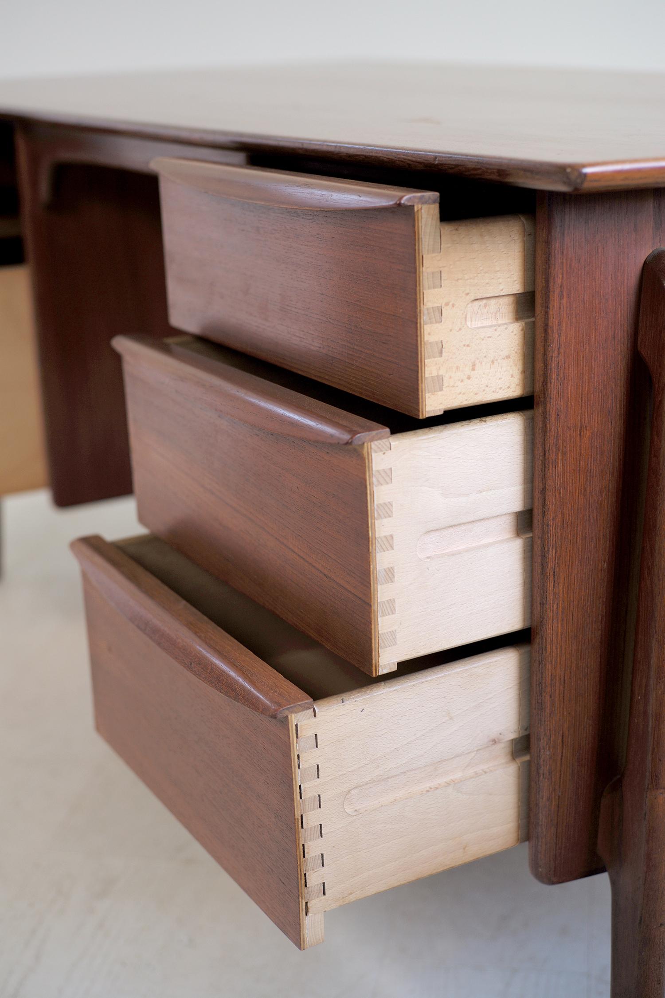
Prompt: Estimate the true distance between the dovetail joint at (384, 546) and the top open drawer at (350, 284). Use centimetres.
Response: It comes to 17.4cm.

Prompt: I need to know if the middle open drawer at (333, 501) is closer than 200cm to the camera.
Response: yes

Prompt: How much is the distance from point (638, 265) to the middle open drawer at (333, 501) in centimetres?
Response: About 24.4cm.

Prompt: What's the depth to the top open drawer at (350, 284) in centimetres?
Response: Approximately 108.9cm.

Prompt: Estimate how far from the lens the dovetail joint at (384, 546) is. Use centimetres.
Response: It's roughly 105.7cm from the lens.

Prompt: How far are point (590, 779) and point (257, 537) from each other in centimetres?
Response: ~28.9cm

Prompt: What's the camera depth reading for point (590, 779) in centimetres?
Response: Depth: 115.3cm.

